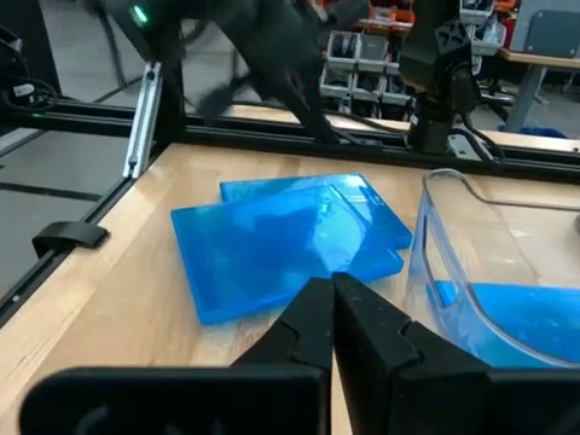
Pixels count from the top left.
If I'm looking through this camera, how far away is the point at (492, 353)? Roughly 0.246 m from the viewpoint.
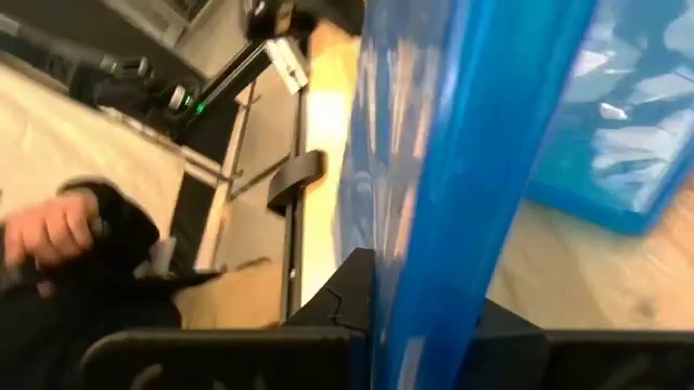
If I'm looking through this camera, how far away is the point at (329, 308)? Roughly 0.066 m from the viewpoint.
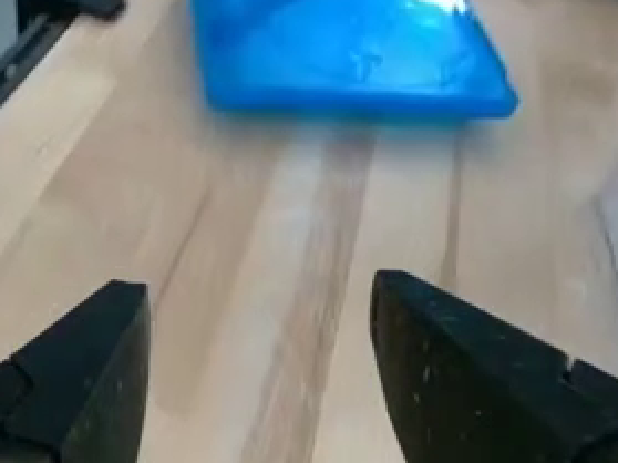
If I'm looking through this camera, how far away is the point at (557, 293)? Roughly 0.350 m from the viewpoint.
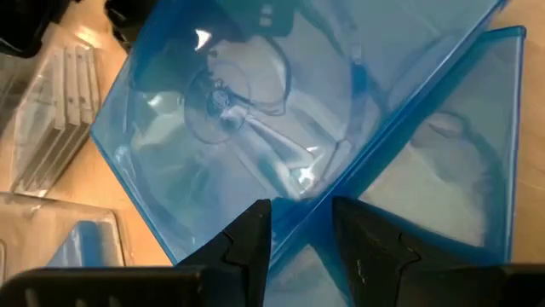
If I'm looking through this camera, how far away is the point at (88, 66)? Roughly 0.315 m from the viewpoint.
